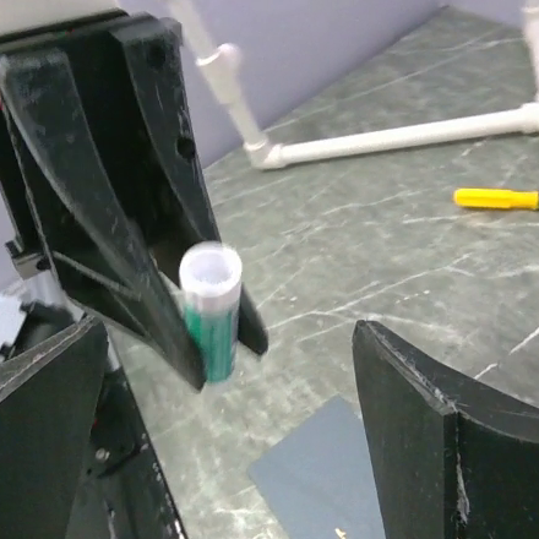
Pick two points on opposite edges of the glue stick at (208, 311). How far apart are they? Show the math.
Real span: about 1.7 cm
Endpoints: (184, 311), (237, 313)
Apparent span = sqrt((237 - 184)^2 + (313 - 311)^2) = 53 px
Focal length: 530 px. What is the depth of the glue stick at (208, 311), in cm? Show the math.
Depth = focal length * real span / apparent span = 530 * 1.7 / 53 = 17.0 cm
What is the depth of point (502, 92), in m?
0.681
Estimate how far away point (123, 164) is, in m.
0.191
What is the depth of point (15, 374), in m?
0.102
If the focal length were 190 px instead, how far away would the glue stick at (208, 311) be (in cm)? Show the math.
Depth = focal length * real span / apparent span = 190 * 1.7 / 53 = 6.1 cm
